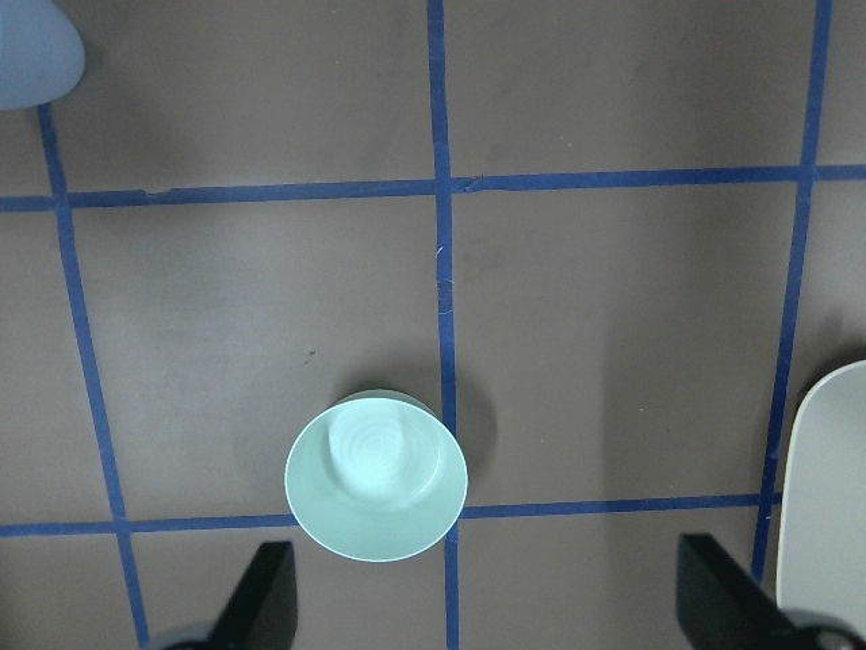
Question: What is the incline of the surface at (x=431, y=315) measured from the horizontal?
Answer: approx. 0 deg

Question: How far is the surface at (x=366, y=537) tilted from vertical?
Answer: approx. 19 deg

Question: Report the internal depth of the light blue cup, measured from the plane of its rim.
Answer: approx. 0.04 m

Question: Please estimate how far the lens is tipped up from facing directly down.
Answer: approx. 15 deg

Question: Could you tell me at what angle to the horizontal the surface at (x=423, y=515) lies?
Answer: approx. 70 deg

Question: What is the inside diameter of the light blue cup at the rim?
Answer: approx. 0.11 m

